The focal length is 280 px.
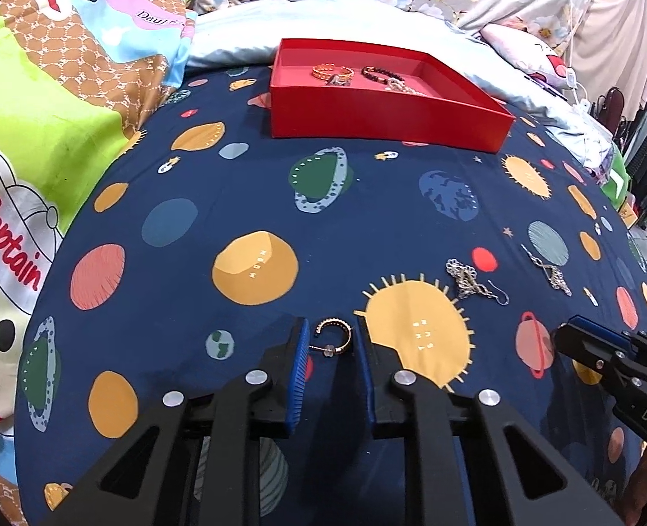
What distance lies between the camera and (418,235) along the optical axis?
16.9 centimetres

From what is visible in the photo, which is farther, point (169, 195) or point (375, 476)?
point (169, 195)

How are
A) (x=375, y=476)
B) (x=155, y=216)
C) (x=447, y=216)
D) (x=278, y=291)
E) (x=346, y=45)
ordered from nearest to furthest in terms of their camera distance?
1. (x=375, y=476)
2. (x=278, y=291)
3. (x=155, y=216)
4. (x=447, y=216)
5. (x=346, y=45)

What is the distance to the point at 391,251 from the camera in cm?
16.0

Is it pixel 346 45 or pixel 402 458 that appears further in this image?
pixel 346 45

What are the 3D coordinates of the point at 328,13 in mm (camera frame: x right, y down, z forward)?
(10, -831, 647)

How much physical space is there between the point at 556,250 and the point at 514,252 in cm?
5.8

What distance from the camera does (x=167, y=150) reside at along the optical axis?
0.21 meters

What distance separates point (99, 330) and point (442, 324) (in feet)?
0.62

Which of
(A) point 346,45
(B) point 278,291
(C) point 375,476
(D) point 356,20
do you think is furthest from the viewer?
(D) point 356,20

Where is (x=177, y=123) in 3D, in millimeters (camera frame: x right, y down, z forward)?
(-156, -145, 237)

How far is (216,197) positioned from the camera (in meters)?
0.17

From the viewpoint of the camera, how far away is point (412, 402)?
0.07 meters

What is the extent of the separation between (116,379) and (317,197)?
0.16 m

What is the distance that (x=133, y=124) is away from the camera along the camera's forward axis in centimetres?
23.5

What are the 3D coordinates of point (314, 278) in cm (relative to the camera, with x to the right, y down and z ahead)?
(-0.5, 0.8, 14.6)

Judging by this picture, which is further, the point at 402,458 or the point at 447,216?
the point at 447,216

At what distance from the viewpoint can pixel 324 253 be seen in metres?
0.15

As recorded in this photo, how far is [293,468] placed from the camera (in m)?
0.09

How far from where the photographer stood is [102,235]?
14.9 centimetres

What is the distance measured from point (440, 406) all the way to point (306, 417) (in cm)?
6.4

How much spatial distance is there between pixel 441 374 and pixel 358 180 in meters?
0.14

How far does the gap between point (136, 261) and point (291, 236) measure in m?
0.10
